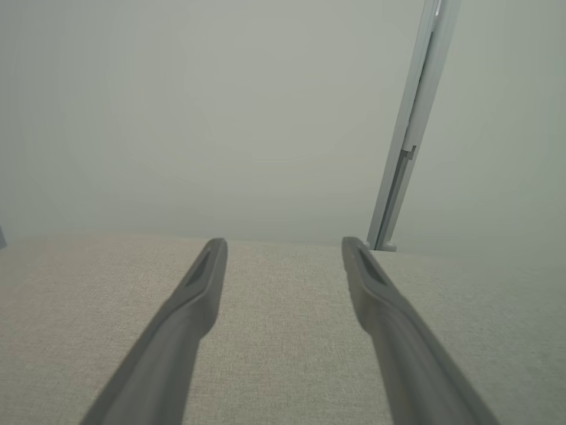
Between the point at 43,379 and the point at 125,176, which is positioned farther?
the point at 125,176

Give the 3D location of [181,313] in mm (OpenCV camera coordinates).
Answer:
(-25, 25, 70)

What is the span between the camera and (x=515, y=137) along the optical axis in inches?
27.43

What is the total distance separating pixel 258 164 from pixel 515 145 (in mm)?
642

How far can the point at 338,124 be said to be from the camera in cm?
68.6

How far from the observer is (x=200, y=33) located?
0.620m

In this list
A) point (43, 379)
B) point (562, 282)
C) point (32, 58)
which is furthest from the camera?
point (32, 58)

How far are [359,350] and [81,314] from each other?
0.873 ft

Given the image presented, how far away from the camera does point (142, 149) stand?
0.687 meters

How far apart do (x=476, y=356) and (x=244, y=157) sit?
584 mm

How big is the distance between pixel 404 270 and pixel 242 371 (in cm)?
28.3

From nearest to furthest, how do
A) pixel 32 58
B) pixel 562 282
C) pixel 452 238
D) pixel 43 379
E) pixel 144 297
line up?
pixel 43 379
pixel 144 297
pixel 562 282
pixel 32 58
pixel 452 238

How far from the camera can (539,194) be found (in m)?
0.740

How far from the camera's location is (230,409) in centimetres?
20.1

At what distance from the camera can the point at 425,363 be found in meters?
0.059

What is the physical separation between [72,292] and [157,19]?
0.572 meters

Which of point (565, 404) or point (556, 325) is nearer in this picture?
point (565, 404)

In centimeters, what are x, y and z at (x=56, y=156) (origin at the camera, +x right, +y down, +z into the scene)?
(-53.3, -13.1, 68.5)

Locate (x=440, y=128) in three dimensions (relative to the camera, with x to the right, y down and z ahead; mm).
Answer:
(382, -202, 699)

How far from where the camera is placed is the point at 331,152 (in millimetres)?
704

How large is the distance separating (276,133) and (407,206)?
1.278ft

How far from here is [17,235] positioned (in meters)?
0.737
